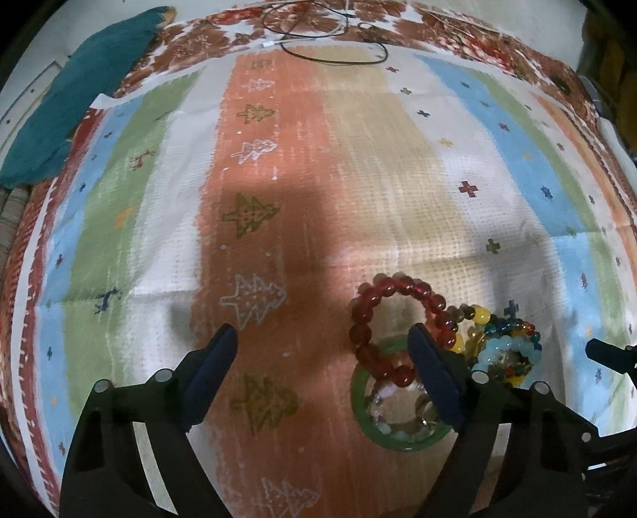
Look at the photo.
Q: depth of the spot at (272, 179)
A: Around 187 mm.
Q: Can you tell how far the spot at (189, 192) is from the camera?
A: It's roughly 183 mm from the lens.
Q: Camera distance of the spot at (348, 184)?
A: Looks like 187 mm.
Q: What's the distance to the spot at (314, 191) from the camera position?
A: Around 184 mm.
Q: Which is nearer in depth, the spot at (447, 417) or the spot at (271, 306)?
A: Going with the spot at (447, 417).
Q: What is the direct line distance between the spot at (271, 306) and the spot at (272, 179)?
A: About 102 mm, straight-line.
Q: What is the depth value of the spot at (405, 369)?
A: Depth: 130 mm.
